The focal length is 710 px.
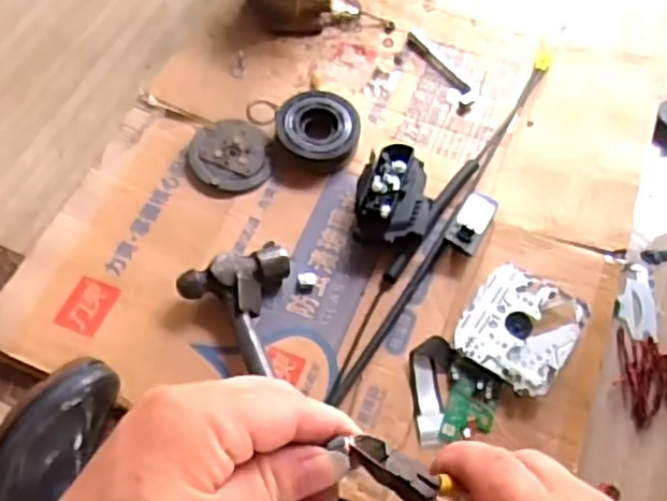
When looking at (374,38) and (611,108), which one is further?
(374,38)

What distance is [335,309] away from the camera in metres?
0.80

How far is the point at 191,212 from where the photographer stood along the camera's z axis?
2.799 feet

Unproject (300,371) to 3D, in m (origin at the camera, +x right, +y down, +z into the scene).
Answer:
(-0.036, 0.129, 0.768)

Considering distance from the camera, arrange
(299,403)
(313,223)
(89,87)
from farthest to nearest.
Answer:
(89,87) → (313,223) → (299,403)

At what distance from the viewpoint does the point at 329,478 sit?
0.26 metres

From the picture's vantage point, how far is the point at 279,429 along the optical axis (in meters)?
0.26

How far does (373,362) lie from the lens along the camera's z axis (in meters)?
0.77

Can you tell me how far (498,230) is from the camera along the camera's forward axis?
848 mm

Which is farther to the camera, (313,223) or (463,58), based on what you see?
(463,58)

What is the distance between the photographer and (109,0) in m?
1.04

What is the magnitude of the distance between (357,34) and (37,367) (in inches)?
23.79

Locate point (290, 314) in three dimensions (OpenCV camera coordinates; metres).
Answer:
(-0.048, 0.071, 0.798)

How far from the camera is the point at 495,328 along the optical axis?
30.12 inches

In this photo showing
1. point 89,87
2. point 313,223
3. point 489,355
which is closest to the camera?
point 489,355

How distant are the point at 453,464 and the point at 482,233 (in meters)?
0.57

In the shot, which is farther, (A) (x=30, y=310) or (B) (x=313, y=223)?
(B) (x=313, y=223)

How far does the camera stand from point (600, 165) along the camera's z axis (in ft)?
2.87

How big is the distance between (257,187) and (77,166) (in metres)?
0.23

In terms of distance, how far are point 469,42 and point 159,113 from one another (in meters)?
0.44

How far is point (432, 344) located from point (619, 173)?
327 mm

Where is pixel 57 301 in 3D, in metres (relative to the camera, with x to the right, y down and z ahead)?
(-0.300, 0.055, 0.790)

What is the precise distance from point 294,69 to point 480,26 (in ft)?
0.90
